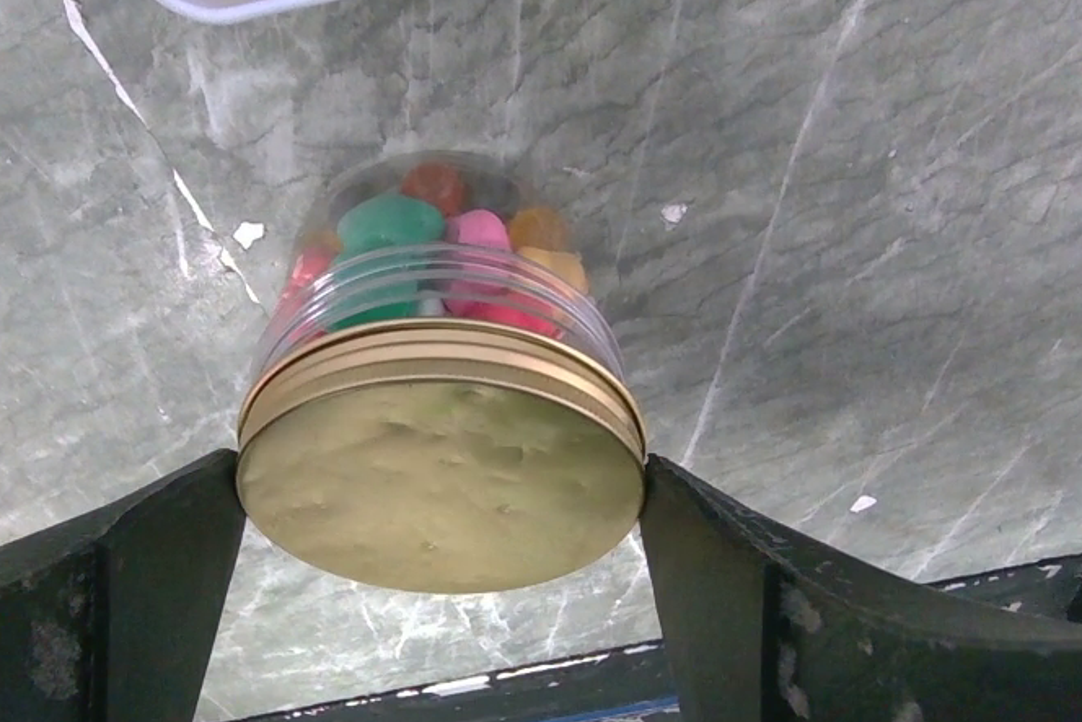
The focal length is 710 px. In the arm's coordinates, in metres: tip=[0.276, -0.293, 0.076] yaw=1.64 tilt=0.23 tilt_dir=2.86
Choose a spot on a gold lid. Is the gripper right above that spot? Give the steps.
Gold lid: at (439, 476)
Going straight down, the gripper lands at: (440, 465)
Error right in the image ≈ 0.000 m
Error up in the image ≈ 0.008 m
Image right, in the arm's axes = (cos(yaw), sin(yaw)) = (cos(1.64), sin(1.64)) = (-0.069, 0.998)
Image up, in the arm's axes = (-sin(yaw), cos(yaw)) = (-0.998, -0.069)
Move = error right × image right + error up × image up = 0.000 × (-0.069, 0.998) + 0.008 × (-0.998, -0.069) = (-0.008, -0.001) m
Goal = tip + move = (0.276, -0.293) + (-0.008, -0.001) = (0.268, -0.294) m
Distance to move = √((-0.008)² + (-0.001)²) = 0.008 m
Lined up (within 0.02 m)? 0.008 < 0.02, so yes
